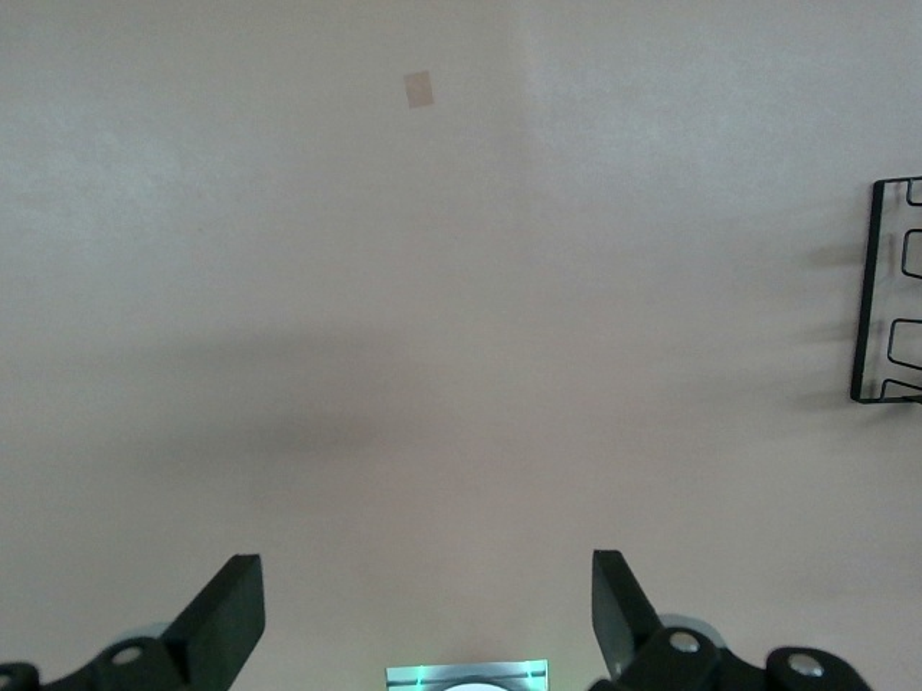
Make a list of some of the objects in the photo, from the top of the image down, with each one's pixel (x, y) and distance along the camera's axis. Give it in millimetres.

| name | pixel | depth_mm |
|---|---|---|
| beige square sticker | [418, 85] | 518 |
| black wire rack | [882, 373] | 579 |

